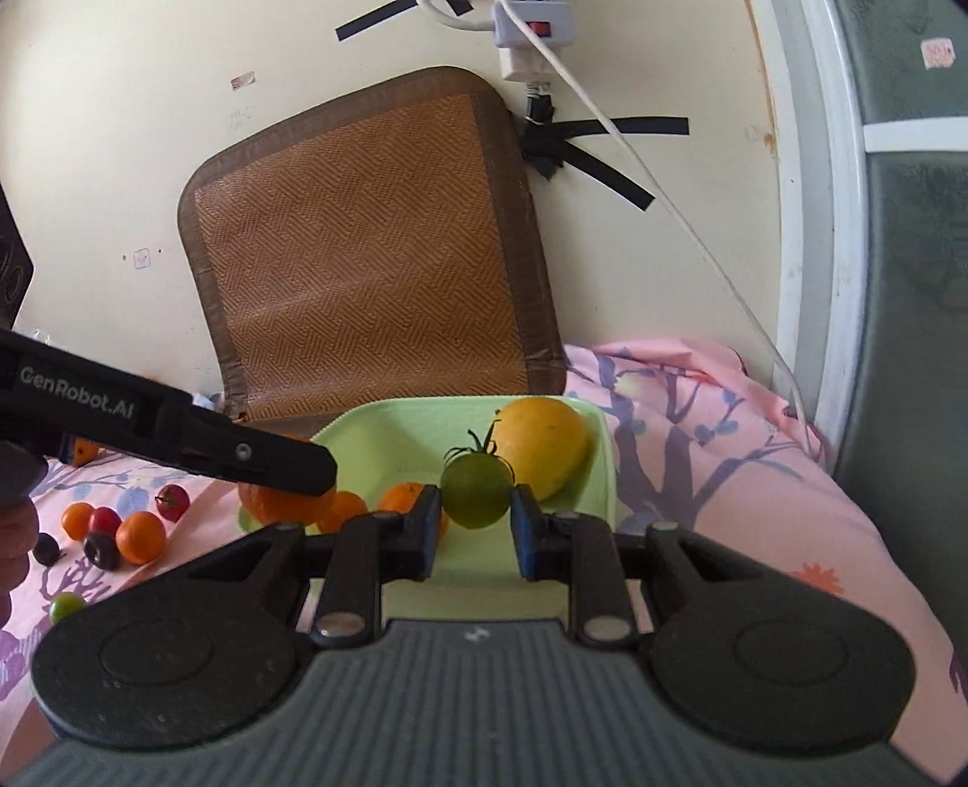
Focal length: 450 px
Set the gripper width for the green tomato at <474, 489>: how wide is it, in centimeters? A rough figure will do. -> Width-wise, the green tomato at <474, 489> comes in at 2 cm.
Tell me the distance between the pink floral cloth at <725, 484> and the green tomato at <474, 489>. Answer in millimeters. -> Measured point to point, the pink floral cloth at <725, 484> and the green tomato at <474, 489> are 191 mm apart.
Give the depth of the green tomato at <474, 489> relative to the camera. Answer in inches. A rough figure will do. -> In camera coordinates, the green tomato at <474, 489> has a depth of 5 in.
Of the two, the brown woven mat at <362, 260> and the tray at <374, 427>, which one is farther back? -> When the brown woven mat at <362, 260> and the tray at <374, 427> are compared by camera distance, the farther is the brown woven mat.
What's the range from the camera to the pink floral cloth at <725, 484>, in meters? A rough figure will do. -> The pink floral cloth at <725, 484> is at a depth of 0.24 m.
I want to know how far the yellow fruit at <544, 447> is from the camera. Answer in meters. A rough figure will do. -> Looking through the camera, the yellow fruit at <544, 447> is about 0.24 m away.
